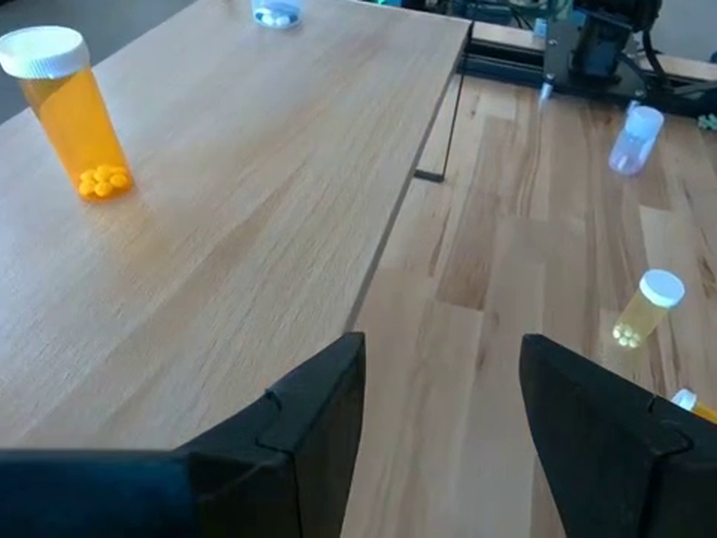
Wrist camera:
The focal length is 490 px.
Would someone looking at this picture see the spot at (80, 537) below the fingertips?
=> Yes.
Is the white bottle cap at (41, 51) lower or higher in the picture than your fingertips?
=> Higher.
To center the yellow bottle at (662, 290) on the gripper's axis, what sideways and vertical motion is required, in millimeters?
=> 155 mm right and 63 mm down.
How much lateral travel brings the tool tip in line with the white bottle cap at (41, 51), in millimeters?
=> 133 mm left.
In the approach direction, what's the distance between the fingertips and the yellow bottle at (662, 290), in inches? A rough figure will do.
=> 8 in.
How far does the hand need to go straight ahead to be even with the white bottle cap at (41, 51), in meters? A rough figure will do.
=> 0.08 m.
